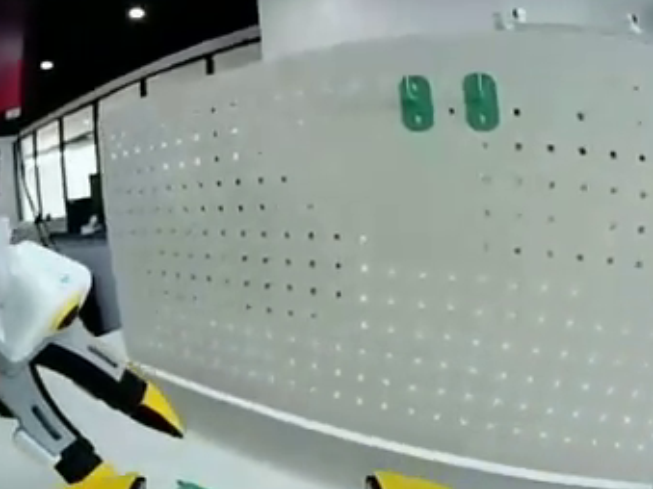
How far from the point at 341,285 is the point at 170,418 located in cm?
18.5

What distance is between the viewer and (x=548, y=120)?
0.262m

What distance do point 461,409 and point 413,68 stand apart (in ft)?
0.941

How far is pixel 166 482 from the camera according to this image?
0.303 metres

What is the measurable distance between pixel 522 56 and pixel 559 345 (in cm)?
22.1

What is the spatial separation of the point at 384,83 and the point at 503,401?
0.917 feet

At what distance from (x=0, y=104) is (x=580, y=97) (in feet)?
2.542

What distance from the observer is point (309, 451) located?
362mm

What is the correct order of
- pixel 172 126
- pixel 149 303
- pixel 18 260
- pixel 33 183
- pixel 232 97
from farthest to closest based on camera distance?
pixel 33 183 > pixel 149 303 > pixel 172 126 > pixel 232 97 > pixel 18 260

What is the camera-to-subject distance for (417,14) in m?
2.456

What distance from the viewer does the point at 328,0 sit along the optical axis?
257.5 centimetres

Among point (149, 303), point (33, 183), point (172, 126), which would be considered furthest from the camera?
point (33, 183)

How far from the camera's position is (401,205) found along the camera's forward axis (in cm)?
32.6

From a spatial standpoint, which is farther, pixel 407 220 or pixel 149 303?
pixel 149 303

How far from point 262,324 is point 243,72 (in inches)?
10.09

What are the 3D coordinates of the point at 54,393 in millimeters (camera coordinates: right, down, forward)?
(-367, 201, 439)

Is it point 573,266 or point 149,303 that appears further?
point 149,303

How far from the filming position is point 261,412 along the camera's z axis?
42.8cm

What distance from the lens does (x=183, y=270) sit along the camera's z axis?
0.450m

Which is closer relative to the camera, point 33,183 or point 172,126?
point 172,126

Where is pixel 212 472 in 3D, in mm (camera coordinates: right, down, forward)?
(-100, 211, 324)

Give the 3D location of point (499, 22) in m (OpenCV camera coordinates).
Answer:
(0.924, -1.138, 1.724)

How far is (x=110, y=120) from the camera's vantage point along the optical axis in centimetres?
46.8
